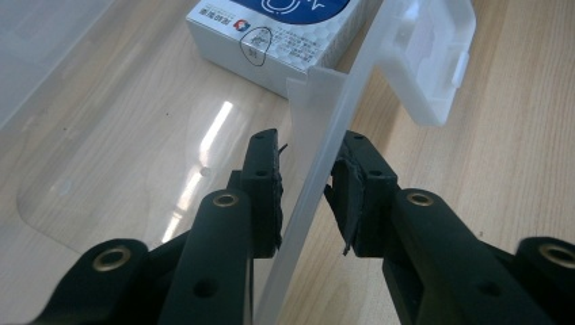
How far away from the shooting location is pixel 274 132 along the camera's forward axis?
113mm

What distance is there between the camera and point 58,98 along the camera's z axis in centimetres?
20.9

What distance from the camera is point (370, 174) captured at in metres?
0.083

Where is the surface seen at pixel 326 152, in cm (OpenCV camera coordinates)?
(1.2, -0.3, 8.9)

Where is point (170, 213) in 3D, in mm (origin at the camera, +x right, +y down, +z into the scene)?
(-68, 30, 173)

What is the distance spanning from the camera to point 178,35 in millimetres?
225

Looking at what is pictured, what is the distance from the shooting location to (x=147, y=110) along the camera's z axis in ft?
0.659

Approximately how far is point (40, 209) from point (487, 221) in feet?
0.864

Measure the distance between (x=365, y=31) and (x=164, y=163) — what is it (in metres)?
0.166

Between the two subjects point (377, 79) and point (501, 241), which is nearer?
point (501, 241)

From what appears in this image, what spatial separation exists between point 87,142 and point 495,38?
293 millimetres

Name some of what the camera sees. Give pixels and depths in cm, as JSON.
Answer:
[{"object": "carton", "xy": [271, 34], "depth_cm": 16.9}]

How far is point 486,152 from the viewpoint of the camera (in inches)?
7.00

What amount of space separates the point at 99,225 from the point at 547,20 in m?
0.334

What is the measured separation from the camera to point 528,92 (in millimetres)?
192

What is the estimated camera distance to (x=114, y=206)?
17.6 cm

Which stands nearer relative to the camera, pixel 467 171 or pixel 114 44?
pixel 467 171

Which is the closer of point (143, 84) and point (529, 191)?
point (529, 191)
